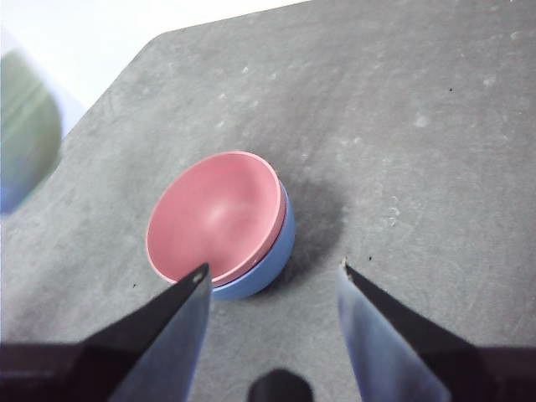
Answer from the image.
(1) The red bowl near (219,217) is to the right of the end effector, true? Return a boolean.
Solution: false
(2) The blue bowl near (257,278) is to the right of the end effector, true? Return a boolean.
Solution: false
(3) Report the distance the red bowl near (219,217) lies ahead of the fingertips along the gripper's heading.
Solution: about 29.2 centimetres
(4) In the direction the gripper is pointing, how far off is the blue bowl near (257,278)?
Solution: about 18.0 centimetres
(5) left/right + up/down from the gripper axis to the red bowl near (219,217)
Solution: 6.5 centimetres to the left / 10.8 centimetres down
